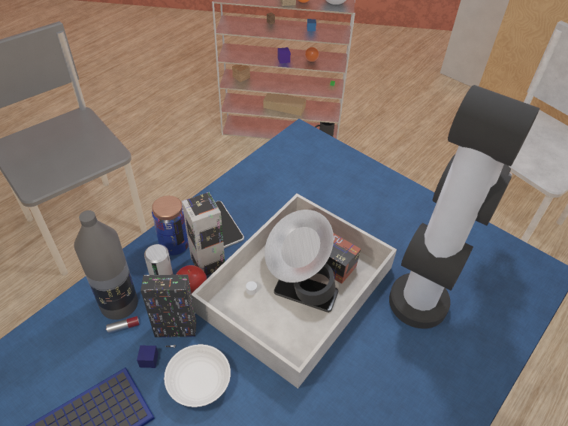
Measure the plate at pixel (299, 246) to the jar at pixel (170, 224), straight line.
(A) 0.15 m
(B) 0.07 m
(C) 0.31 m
C
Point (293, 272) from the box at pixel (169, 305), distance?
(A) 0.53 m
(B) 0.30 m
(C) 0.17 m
B
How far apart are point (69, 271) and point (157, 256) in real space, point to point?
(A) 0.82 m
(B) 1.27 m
B
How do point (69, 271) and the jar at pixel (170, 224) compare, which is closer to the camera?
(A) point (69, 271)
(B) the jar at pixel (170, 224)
B
